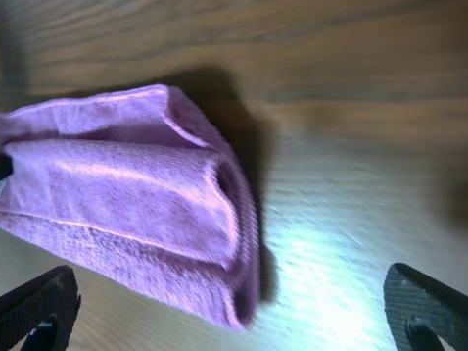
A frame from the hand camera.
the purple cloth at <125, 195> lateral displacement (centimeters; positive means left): 6.0
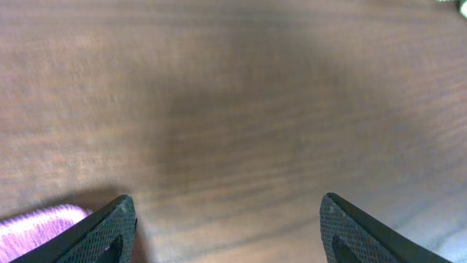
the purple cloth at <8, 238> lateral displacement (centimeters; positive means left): 11.2
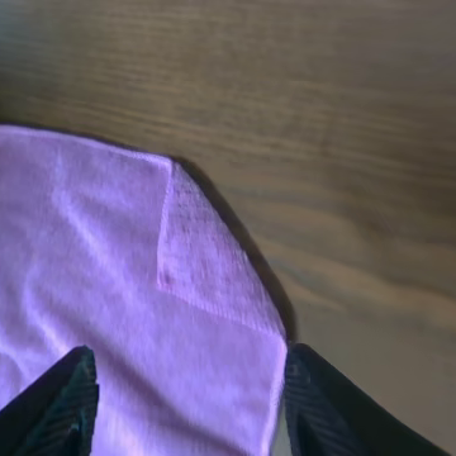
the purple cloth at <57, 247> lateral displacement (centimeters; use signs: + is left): 8.4
